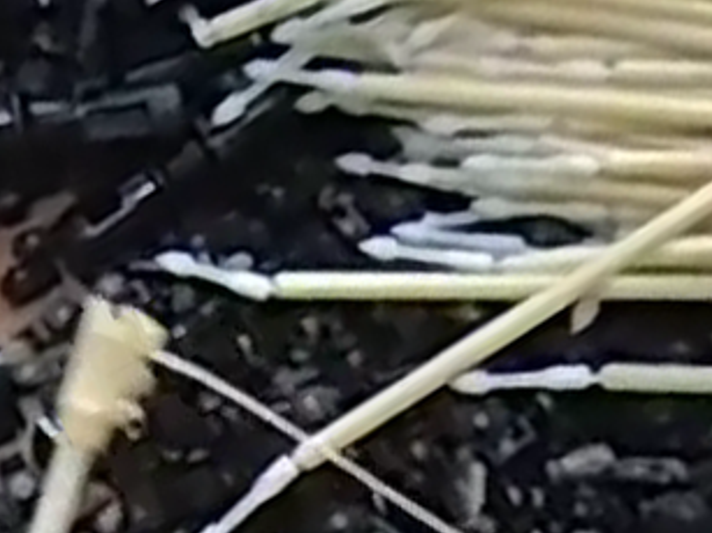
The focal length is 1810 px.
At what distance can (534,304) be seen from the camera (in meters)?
0.42

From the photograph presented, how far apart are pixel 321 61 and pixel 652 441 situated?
11.9cm

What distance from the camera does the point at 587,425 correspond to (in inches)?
16.70

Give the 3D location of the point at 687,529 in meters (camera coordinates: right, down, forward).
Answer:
(0.073, 0.058, 0.414)

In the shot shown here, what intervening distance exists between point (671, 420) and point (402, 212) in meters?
0.08

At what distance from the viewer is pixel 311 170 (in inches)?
17.90

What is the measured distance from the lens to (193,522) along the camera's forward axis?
410 mm

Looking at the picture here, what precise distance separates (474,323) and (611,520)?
5.3 centimetres

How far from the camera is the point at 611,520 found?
416mm

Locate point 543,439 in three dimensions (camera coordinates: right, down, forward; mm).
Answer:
(43, 40, 423)

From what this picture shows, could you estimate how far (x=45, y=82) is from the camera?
45.3 cm

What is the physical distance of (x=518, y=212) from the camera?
1.434ft

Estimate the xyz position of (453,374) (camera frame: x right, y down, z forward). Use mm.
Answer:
(22, 24, 416)

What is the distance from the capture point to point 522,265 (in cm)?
42.4

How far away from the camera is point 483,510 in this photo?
0.41m
